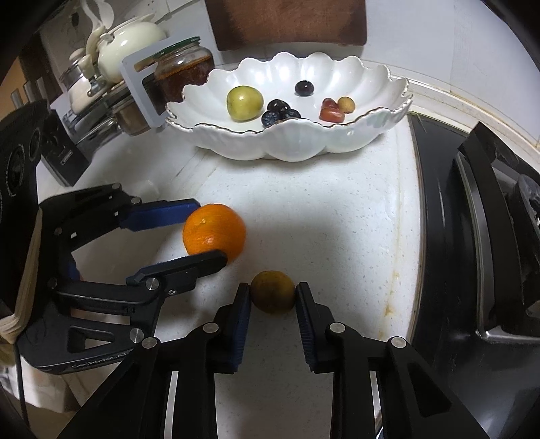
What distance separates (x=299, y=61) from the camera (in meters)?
0.26

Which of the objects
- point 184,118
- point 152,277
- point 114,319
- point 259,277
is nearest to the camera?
point 152,277

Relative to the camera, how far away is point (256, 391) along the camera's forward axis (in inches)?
3.91

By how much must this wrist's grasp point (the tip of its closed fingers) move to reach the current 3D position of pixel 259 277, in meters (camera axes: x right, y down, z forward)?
(-0.009, -0.011, -0.013)

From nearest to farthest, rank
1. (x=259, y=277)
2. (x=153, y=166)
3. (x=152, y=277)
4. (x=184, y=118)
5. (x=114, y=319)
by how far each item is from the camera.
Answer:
(x=152, y=277)
(x=259, y=277)
(x=114, y=319)
(x=184, y=118)
(x=153, y=166)

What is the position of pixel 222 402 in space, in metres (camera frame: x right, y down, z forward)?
(-0.032, 0.108, 0.097)

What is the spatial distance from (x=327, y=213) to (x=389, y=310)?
0.09 m

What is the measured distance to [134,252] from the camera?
0.17 m

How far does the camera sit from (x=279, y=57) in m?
0.26

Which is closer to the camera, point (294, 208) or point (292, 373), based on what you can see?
point (292, 373)

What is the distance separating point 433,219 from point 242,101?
9.30 inches

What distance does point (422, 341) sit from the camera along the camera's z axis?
0.09 m

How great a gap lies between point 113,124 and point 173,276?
1.785ft

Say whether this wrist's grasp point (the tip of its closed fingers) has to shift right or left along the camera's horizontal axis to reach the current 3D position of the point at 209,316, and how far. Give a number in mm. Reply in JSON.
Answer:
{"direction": "left", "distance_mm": 45}

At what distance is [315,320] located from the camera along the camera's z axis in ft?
0.28

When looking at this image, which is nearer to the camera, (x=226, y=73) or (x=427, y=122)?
(x=427, y=122)

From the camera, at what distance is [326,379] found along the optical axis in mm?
97

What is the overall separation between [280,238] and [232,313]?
76mm

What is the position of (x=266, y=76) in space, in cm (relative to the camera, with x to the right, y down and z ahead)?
(-1.1, -25.8, 27.4)

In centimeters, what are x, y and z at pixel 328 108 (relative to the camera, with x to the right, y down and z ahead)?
(6.5, -14.4, 20.6)

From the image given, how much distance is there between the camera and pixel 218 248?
0.417ft

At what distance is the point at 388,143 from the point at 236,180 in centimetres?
17.5

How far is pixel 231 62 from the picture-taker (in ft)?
1.06

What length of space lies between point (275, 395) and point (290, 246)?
0.10 metres

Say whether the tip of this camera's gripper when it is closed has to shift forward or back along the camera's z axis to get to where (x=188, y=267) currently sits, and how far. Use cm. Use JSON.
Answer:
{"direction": "back", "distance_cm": 2.3}

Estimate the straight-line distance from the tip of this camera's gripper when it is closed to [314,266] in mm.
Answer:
31

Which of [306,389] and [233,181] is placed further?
[233,181]
